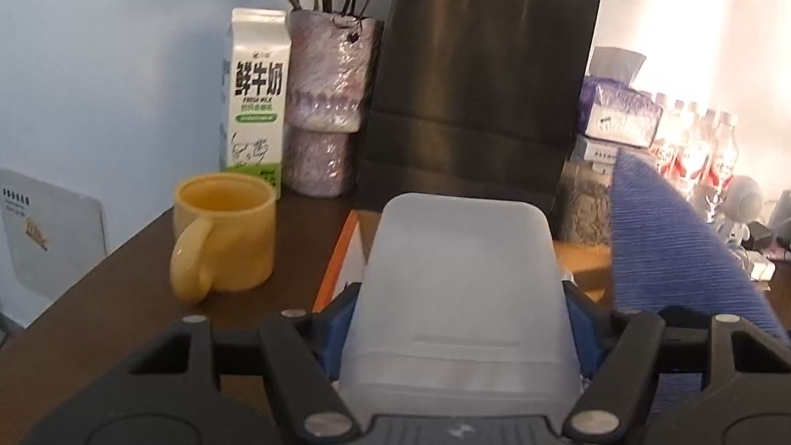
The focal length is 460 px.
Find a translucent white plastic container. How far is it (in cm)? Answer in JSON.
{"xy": [460, 326], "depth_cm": 11.3}
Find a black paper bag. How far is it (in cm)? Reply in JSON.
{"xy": [484, 56], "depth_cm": 54.9}
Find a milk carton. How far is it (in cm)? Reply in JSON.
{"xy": [256, 62], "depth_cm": 47.7}
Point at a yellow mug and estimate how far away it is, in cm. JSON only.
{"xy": [206, 233], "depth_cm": 31.1}
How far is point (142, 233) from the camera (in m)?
0.39
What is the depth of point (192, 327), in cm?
8.2
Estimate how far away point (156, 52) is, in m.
0.63
